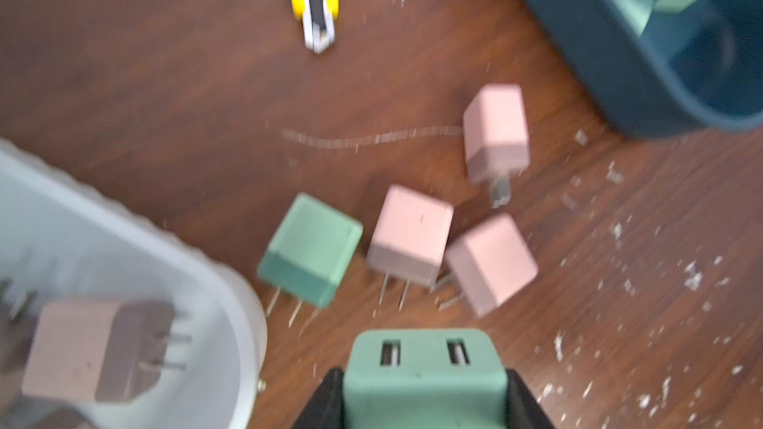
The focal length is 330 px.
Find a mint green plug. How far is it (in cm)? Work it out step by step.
Location: (426, 404)
Edges: (343, 393), (506, 393)
Span in pixels = 506 - 343 = 163 px
Physical span: about 3.7 cm
Distance = focal length * physical span / span in pixels = 330 * 3.7 / 163 = 7.5 cm
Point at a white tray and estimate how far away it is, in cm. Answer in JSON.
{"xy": [28, 226], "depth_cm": 17.4}
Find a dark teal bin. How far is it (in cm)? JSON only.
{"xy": [718, 63], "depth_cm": 26.7}
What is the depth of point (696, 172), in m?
0.26
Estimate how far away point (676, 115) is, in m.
0.20
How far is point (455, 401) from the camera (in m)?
0.07
